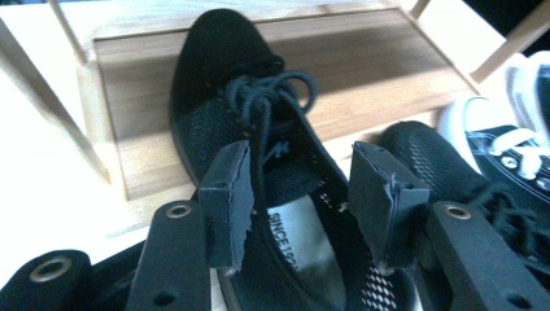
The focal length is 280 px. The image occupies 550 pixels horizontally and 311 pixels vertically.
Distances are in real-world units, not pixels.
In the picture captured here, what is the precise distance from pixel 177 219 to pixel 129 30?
1.041ft

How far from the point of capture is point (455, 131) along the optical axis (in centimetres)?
28.6

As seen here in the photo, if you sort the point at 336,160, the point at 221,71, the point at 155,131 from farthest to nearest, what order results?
the point at 336,160
the point at 155,131
the point at 221,71

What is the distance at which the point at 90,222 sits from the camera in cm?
20.8

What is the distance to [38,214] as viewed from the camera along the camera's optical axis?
0.669ft

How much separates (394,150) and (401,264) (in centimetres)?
17.7

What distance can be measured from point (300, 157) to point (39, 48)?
283mm

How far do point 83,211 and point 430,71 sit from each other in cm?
41.8

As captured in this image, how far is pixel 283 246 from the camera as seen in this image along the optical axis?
217 mm

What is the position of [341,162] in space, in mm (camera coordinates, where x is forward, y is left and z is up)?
(276, -65, -7)

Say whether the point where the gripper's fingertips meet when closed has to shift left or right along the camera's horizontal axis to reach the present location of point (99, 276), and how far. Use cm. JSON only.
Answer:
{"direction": "left", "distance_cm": 4.9}

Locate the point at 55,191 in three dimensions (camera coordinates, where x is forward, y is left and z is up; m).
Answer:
(0.214, 0.168, -0.027)

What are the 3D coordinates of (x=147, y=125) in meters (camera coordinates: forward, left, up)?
(0.254, 0.116, 0.028)

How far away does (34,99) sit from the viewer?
0.129 metres

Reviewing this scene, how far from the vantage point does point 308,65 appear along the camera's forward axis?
33.6cm

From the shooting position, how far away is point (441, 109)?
0.340m

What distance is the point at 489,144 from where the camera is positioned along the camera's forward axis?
0.270m

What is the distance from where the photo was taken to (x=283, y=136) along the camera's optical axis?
19.2cm

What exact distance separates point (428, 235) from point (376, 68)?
1.088 feet

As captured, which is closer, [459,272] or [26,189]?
[459,272]

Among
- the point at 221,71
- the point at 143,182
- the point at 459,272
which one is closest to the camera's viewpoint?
the point at 459,272

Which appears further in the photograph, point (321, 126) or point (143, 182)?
point (321, 126)

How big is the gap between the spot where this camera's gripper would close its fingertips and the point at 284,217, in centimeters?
12.1

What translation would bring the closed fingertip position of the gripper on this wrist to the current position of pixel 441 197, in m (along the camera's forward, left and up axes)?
(0.091, -0.112, -0.023)

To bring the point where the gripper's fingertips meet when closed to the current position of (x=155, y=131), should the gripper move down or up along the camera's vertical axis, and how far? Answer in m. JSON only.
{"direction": "up", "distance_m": 0.029}

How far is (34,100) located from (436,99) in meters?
0.386

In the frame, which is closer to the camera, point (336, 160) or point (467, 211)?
point (467, 211)
